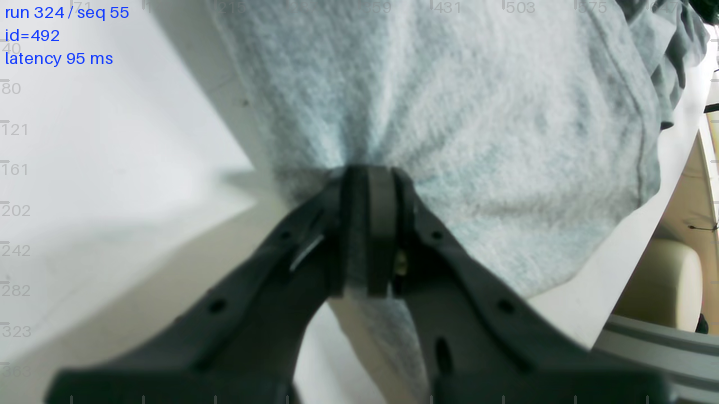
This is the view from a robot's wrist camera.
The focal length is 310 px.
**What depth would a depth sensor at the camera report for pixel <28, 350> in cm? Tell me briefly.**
Pixel <28, 350> sits about 8.5 cm away.

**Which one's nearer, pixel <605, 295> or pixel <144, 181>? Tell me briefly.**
pixel <144, 181>

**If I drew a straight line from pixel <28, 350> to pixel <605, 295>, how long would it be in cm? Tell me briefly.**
It comes to 31.6 cm.

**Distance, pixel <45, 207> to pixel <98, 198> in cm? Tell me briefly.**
Roughly 1.2 cm in a straight line.

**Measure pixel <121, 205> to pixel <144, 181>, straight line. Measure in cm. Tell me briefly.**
~1.0 cm

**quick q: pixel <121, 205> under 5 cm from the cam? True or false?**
False.

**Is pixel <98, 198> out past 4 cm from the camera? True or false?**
True.

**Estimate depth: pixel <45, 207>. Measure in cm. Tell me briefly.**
Roughly 8.5 cm.

